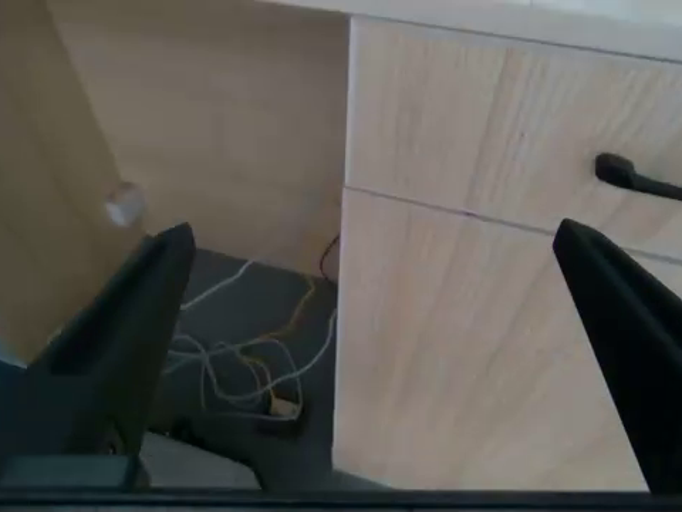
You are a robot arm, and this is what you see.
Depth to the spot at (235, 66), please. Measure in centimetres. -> 93.4 centimetres
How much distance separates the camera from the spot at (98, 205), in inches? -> 48.3 inches
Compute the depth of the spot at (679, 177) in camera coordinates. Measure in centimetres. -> 29.0 centimetres
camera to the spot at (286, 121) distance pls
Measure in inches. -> 39.7 inches
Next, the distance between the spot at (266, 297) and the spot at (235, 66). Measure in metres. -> 0.609 metres
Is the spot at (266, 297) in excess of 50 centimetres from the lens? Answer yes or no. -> Yes
